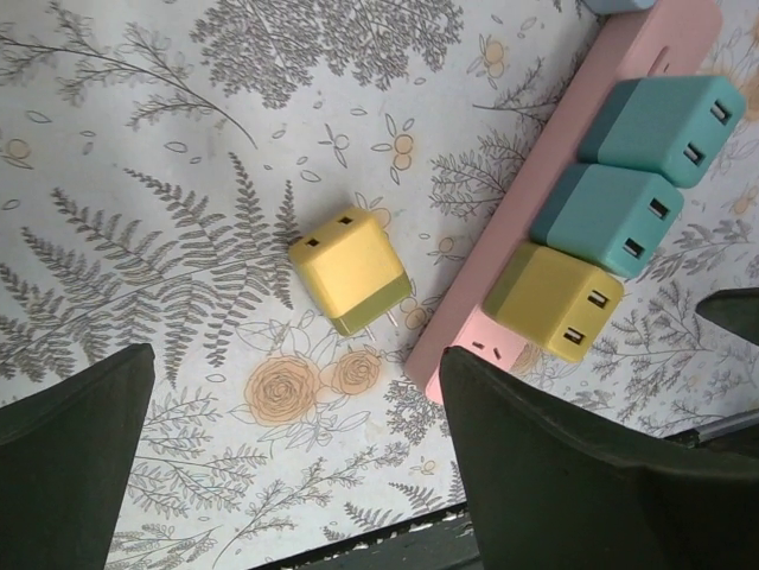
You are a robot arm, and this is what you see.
(1) To stop the yellow plug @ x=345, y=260 from being pushed sideways into the pink power strip, which side of the yellow plug should a stopper go on, left or right, as the camera sees it?
Solution: right
(2) If the yellow plug were pushed toward the left edge of the photo, would it get horizontally farther from the pink power strip?
Solution: yes
